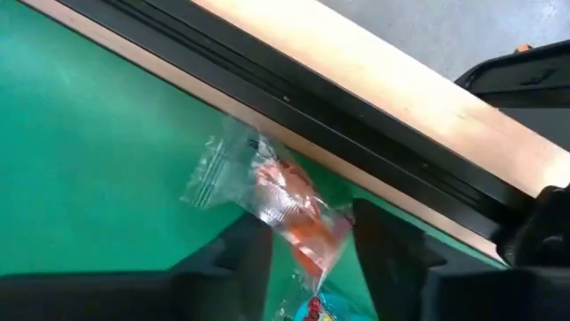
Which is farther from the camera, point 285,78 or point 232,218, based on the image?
point 232,218

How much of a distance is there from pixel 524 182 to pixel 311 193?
0.253 feet

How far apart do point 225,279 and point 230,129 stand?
0.07m

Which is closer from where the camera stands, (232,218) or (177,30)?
(177,30)

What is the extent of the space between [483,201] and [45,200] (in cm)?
17.3

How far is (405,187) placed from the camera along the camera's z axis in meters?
0.11

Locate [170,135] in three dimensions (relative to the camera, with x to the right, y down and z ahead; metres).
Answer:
(-0.047, -0.011, 0.114)

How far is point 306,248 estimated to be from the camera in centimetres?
10.2

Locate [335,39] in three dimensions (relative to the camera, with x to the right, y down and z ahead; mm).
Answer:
(16, -43, 101)

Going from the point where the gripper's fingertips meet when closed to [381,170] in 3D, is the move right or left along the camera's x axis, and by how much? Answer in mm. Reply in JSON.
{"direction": "right", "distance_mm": 23}

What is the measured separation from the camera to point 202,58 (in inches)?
3.98

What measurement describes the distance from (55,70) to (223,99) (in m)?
0.07

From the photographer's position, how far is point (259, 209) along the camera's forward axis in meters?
0.09

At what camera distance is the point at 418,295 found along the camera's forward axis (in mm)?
63

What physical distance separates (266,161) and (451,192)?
6.9cm

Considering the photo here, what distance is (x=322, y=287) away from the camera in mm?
120

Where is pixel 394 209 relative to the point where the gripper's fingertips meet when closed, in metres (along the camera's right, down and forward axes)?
(0.032, 0.001, 0.009)

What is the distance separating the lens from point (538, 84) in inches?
4.73

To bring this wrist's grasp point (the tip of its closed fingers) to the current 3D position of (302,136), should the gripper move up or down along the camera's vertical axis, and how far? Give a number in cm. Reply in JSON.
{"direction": "up", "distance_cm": 2.8}

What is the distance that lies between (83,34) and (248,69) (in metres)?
0.07

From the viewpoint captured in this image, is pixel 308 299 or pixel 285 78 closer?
pixel 285 78

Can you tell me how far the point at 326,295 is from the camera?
0.12 m

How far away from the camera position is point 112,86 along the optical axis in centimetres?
11.1

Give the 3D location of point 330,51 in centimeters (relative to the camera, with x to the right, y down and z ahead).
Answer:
(1.4, -3.8, 10.0)

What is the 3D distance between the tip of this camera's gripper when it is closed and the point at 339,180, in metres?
0.02
